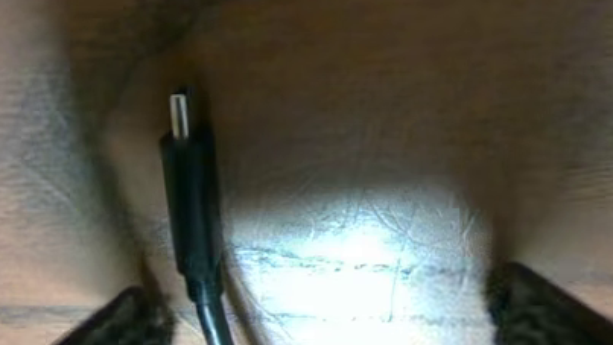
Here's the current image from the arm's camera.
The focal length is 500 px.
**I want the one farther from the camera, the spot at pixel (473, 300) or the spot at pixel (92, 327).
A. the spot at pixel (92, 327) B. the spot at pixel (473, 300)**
B.

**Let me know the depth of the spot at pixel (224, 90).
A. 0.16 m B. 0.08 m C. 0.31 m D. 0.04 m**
B.

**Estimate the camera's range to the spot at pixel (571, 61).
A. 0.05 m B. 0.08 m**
B.

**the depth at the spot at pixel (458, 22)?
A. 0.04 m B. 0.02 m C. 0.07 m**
C.

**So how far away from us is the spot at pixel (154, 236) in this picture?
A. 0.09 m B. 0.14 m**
A.

